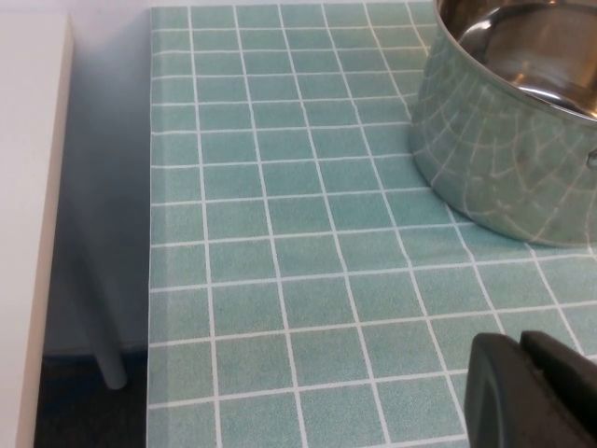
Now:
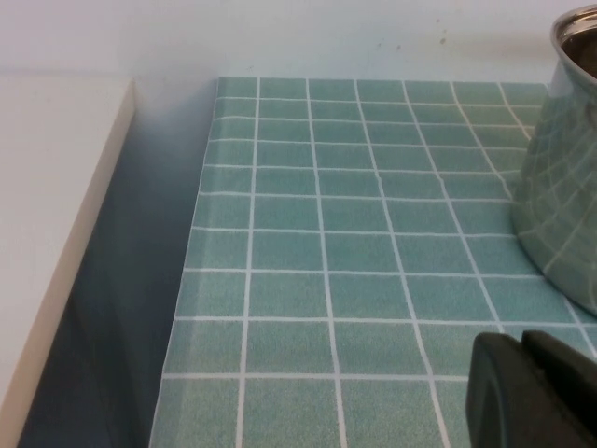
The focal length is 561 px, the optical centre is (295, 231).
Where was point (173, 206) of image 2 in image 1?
[119, 128]
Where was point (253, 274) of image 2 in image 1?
[207, 205]
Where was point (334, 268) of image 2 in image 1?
[271, 194]
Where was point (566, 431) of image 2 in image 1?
on the gripper
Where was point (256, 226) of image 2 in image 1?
[204, 161]
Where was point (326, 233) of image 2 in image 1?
[262, 164]
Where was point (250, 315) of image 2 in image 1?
[209, 238]
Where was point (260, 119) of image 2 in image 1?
[195, 52]
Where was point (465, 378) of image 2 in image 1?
[370, 272]
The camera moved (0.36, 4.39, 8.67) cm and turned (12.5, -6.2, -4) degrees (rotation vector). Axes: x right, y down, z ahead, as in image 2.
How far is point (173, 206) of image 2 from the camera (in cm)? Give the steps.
Match in image 1: (119, 128)
Lens distortion: small
Corrected for the turn = (119, 128) rotated by (-12.5, 6.2, 4) degrees = (189, 243)
Parallax in y = 243 - 206 = 37 px
Pixels from centre = 243 - 231 = 12 px
Depth = (focal length * move down - pixels from centre * move ahead) / parallax = (561 * 4.39 - 12 * 8.67) / 37 = (2462.79 - 104.04) / 37 = 2358.75 / 37 = 63.8 cm
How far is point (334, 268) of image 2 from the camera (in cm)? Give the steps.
Match in image 1: (271, 194)
Lens distortion: small
Corrected for the turn = (271, 194) rotated by (-12.5, 6.2, 4) degrees = (330, 318)
Parallax in y = 318 - 268 = 50 px
Pixels from centre = 318 - 231 = 87 px
Depth = (focal length * move down - pixels from centre * move ahead) / parallax = (561 * 4.39 - 87 * 8.67) / 50 = (2462.79 - 754.29) / 50 = 1708.5 / 50 = 34.2 cm
